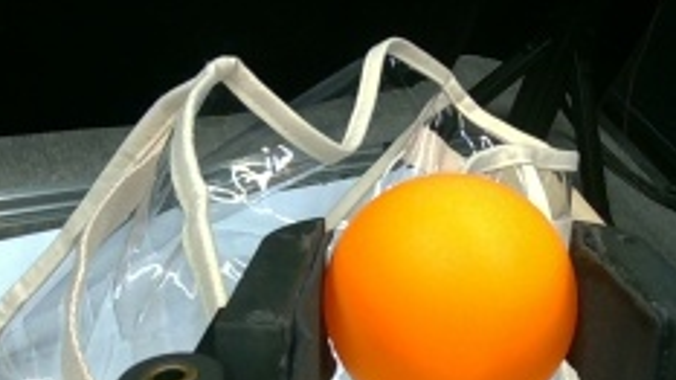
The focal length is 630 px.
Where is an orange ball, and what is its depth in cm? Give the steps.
Position in the image: (451, 285)
Opposite edges: (326, 300), (575, 300)
Size in the image = 575 - 326 = 249 px
Physical size: about 3.6 cm
Depth = focal length * physical size / size in the image = 630 * 3.6 / 249 = 9.1 cm
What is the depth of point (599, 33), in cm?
138.4
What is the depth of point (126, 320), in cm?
34.2
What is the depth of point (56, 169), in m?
1.218
